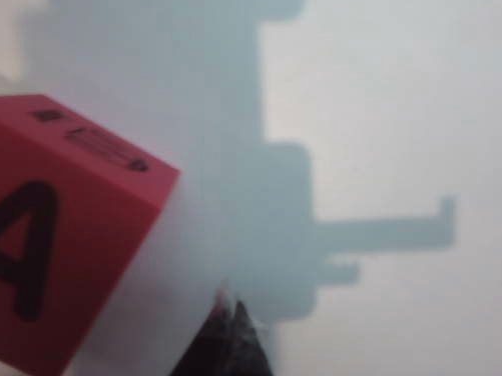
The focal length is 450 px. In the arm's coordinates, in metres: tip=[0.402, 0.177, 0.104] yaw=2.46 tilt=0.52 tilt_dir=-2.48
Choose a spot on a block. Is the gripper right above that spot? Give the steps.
Block: at (55, 201)
Going straight down, the gripper lands at: (227, 230)
Gap right in the picture ≈ -0.040 m
Gap up in the picture ≈ 0.021 m
Picture right, in the arm's axes = (cos(yaw), sin(yaw)) = (cos(2.46), sin(2.46)) = (-0.777, 0.630)
Picture up, in the arm's axes = (-sin(yaw), cos(yaw)) = (-0.630, -0.777)
Move = gap right × picture right + gap up × picture up = -0.040 × (-0.777, 0.630) + 0.021 × (-0.630, -0.777) = (0.018, -0.042) m
New position = tip + move = (0.402, 0.177) + (0.018, -0.042) = (0.420, 0.135) m
Distance to move = √(0.018² + (-0.042)²) = 0.046 m
Lined up (within 0.02 m)? 0.046 ≥ 0.02, so no
